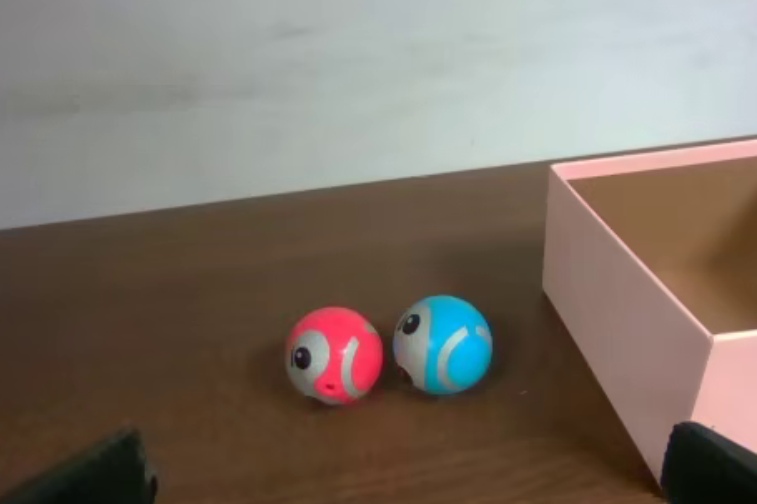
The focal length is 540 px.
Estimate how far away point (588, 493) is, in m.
0.27
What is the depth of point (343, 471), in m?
0.29
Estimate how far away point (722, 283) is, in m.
0.41
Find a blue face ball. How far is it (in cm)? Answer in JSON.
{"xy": [441, 336], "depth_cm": 30.2}
